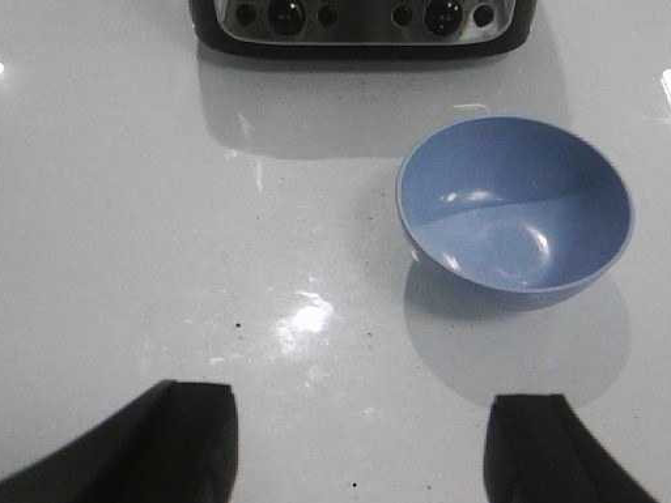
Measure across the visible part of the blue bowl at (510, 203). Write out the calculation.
Actual size: about 13.2 cm
Opposite edges: (413, 150), (613, 260)
Apparent size = sqrt((613 - 413)^2 + (260 - 150)^2) = 228 px
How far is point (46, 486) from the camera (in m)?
0.078
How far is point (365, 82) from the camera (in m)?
0.499
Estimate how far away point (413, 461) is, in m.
0.333
